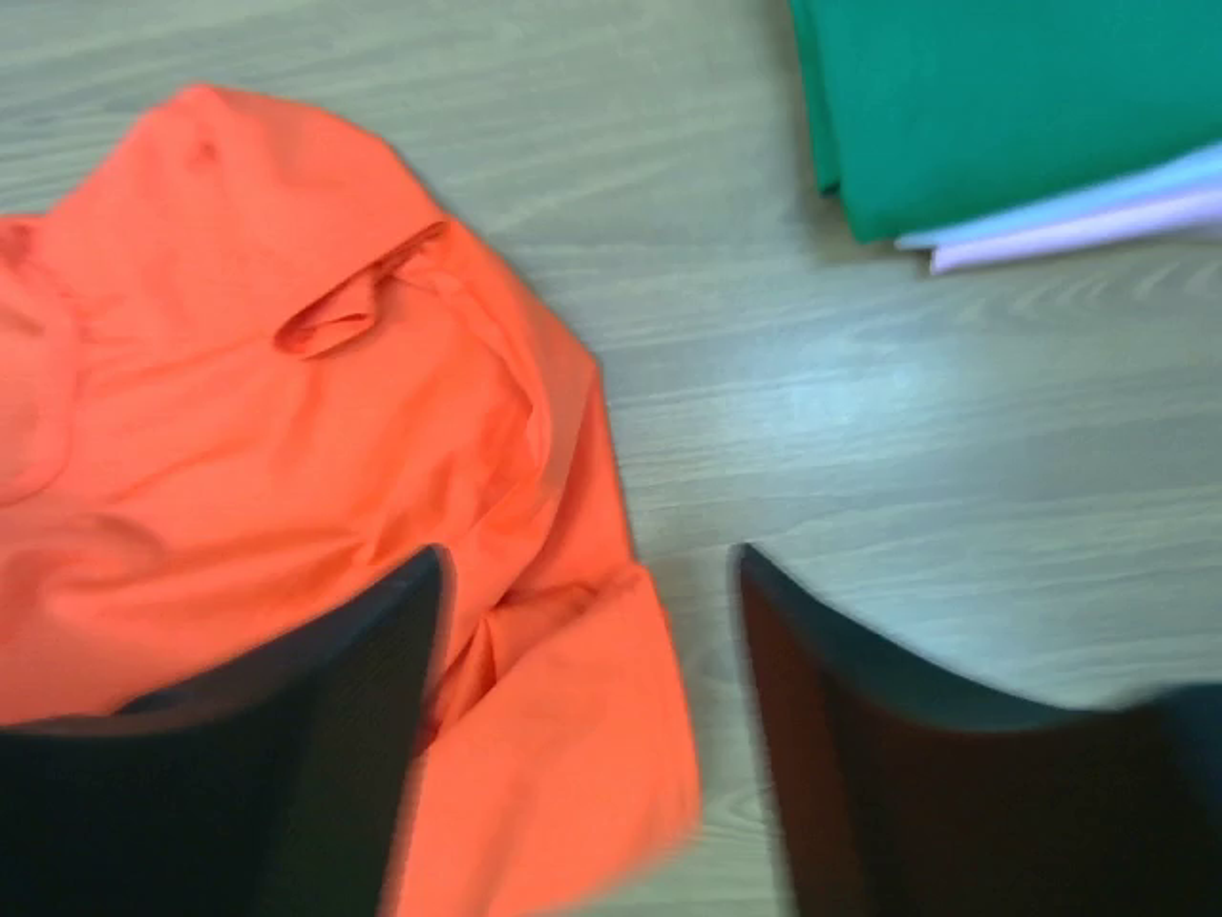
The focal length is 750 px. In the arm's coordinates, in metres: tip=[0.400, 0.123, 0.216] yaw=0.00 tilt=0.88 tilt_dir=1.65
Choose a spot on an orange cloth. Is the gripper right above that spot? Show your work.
Orange cloth: pixel (277, 381)
Where the gripper would land: (649, 507)
Gap right in the picture ≈ -0.181 m
Gap up in the picture ≈ 0.064 m
Picture right, in the arm's axes = (cos(yaw), sin(yaw)) = (cos(0.00), sin(0.00)) = (1.000, 0.000)
Picture up, in the arm's axes = (-sin(yaw), cos(yaw)) = (0.000, 1.000)
Move = gap right × picture right + gap up × picture up = -0.181 × (1.000, 0.000) + 0.064 × (0.000, 1.000) = (-0.181, 0.064) m
Goal = tip + move = (0.400, 0.123) + (-0.181, 0.064) = (0.219, 0.187) m
Length of the move = √((-0.181)² + 0.064²) = 0.192 m
Lined up (within 0.02 m)? 0.192 ≥ 0.02, so no
